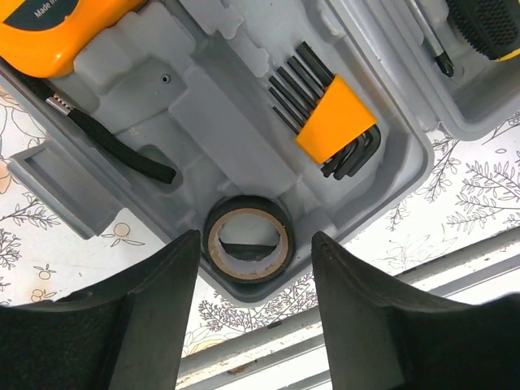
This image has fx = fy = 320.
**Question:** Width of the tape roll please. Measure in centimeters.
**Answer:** Around 4.3 cm across.

